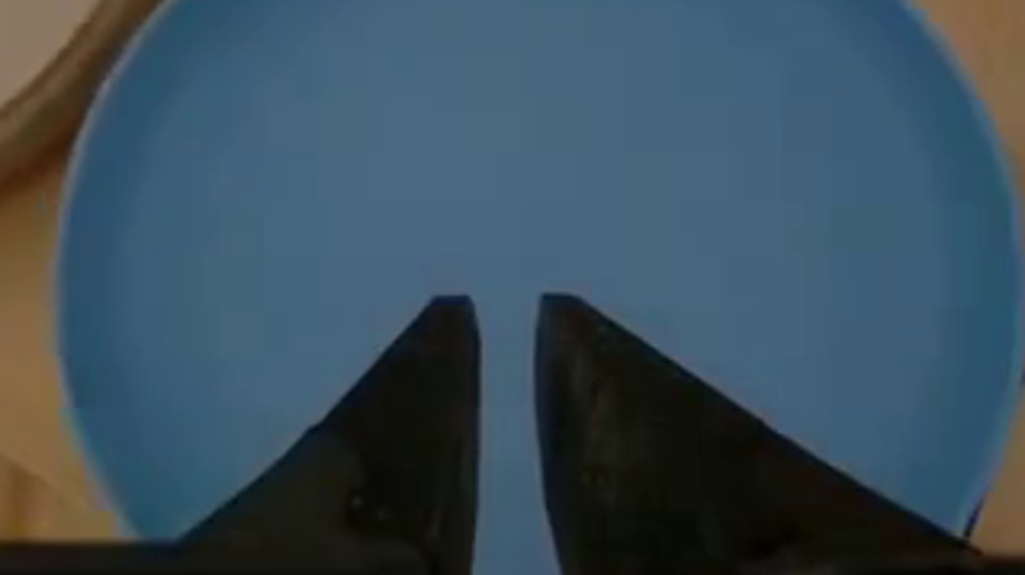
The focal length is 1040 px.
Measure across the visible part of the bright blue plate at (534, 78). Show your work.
Actual size ≈ 21.0 cm
Opposite edges: (115, 497), (940, 46)
Size in pixels = √((940 − 115)² + (497 − 46)²) = 940 px
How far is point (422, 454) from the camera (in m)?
0.070
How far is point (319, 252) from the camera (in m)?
0.258
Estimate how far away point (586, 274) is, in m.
0.253
